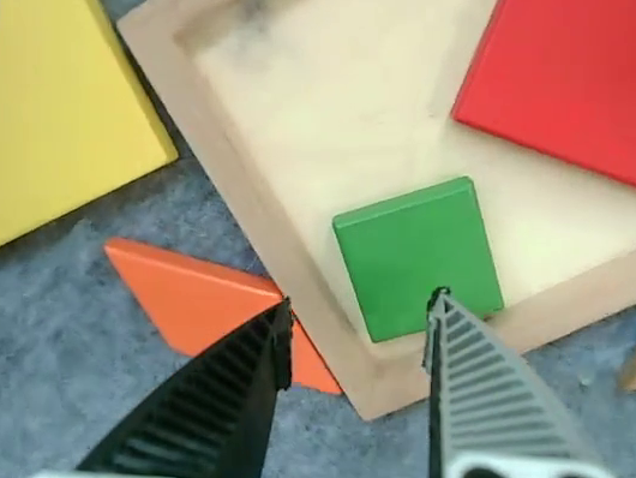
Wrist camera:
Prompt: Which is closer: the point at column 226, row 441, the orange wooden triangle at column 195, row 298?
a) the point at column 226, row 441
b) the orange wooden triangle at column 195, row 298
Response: a

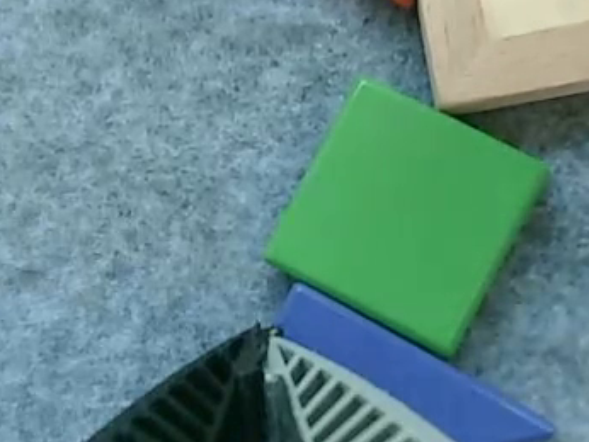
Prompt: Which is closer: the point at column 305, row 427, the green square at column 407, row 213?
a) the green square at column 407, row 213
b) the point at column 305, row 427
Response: b

